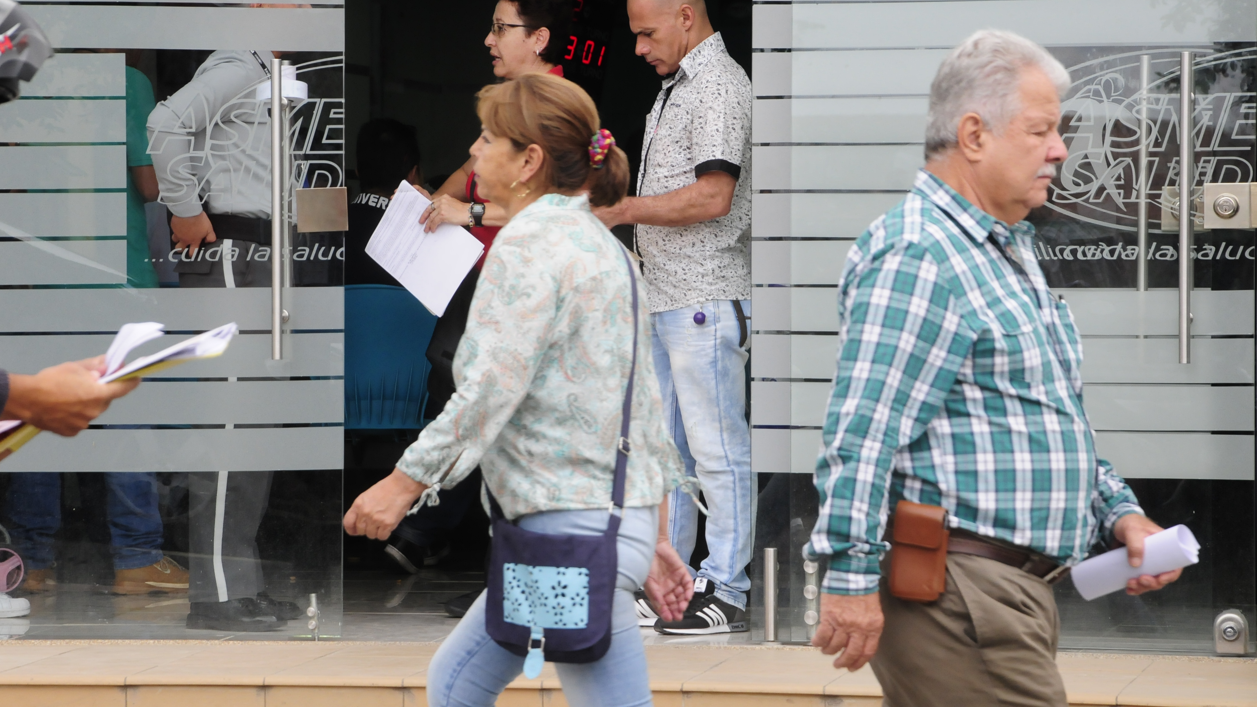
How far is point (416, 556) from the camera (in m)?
17.845
